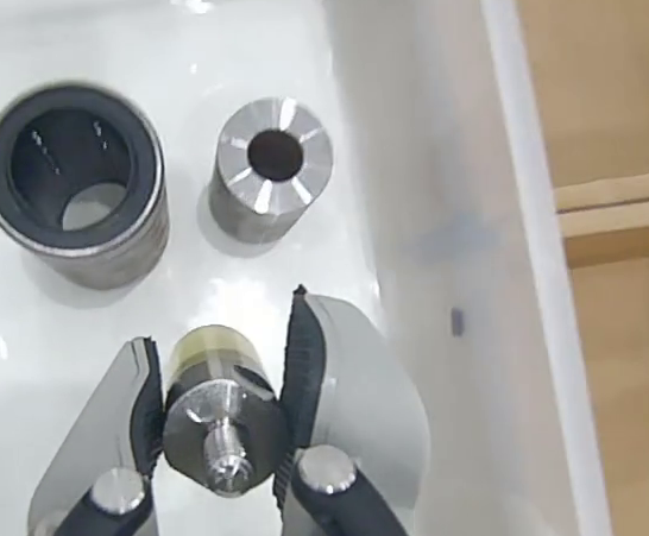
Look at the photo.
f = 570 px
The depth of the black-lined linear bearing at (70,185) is 21 cm.
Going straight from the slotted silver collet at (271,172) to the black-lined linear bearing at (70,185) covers 8 cm.
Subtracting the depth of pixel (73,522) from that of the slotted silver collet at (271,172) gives 13 cm.
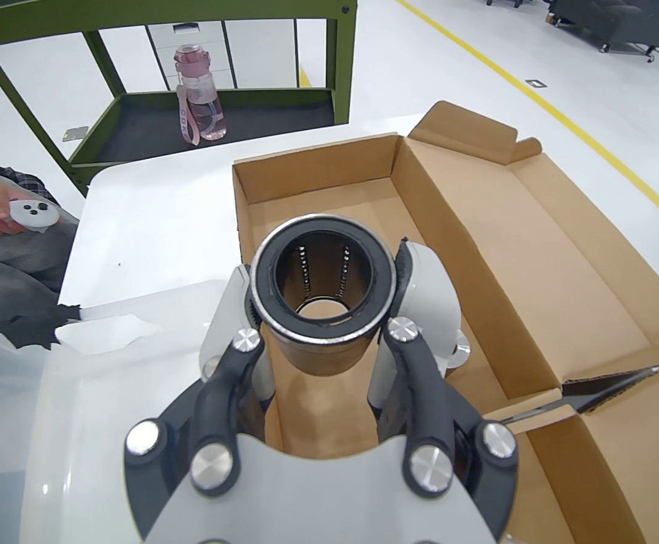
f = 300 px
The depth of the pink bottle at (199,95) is 69 cm.
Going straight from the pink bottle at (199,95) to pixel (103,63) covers 31 cm.
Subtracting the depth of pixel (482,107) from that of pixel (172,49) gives -26 cm.
